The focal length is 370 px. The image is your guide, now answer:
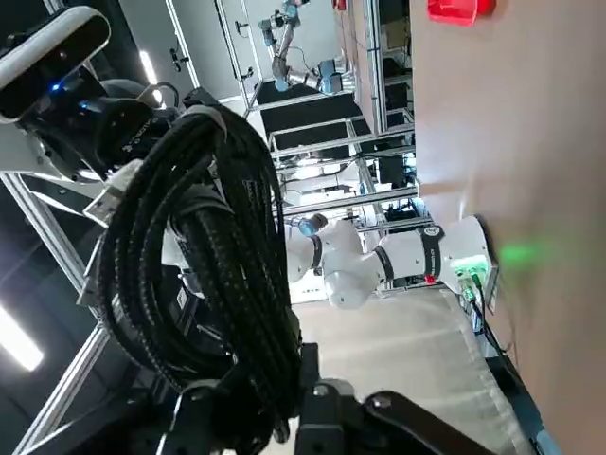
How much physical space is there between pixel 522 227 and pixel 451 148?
1.351 ft

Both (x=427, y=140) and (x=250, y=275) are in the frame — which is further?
(x=427, y=140)

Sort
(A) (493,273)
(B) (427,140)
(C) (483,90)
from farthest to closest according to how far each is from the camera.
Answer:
1. (B) (427,140)
2. (A) (493,273)
3. (C) (483,90)

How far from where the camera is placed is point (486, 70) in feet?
2.385

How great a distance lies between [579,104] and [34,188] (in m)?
0.650

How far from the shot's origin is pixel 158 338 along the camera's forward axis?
0.126 meters

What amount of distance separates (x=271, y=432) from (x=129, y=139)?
207 millimetres

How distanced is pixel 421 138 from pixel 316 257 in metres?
0.728

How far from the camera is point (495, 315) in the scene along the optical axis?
869 millimetres

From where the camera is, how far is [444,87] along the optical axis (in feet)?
3.254

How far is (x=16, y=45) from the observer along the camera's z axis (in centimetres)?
23.7

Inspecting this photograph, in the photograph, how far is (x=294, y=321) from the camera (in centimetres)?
14.2

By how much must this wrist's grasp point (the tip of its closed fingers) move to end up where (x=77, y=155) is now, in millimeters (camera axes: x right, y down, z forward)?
(-155, -107, 107)

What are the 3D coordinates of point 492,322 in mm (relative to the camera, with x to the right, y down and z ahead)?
(465, 231, 898)

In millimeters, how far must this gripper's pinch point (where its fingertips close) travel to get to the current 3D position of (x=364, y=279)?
707

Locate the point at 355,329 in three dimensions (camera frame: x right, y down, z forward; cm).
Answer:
(23.9, 46.7, 170.9)

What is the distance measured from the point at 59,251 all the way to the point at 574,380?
1175 millimetres

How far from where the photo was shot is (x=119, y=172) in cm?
18.6

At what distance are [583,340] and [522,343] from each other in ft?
0.741

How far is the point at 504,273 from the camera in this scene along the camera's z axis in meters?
0.790

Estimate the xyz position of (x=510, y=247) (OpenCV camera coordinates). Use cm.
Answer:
(41.6, 3.8, 73.5)

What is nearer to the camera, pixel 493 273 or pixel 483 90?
pixel 483 90

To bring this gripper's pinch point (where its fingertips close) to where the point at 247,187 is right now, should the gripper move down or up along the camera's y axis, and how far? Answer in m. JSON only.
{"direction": "up", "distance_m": 0.071}

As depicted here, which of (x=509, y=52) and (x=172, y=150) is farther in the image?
(x=509, y=52)

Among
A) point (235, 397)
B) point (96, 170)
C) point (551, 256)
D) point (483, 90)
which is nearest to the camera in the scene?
point (235, 397)

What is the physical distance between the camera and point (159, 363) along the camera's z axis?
0.127 metres

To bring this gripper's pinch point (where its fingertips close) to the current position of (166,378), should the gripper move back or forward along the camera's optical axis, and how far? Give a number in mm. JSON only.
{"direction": "back", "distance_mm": 26}
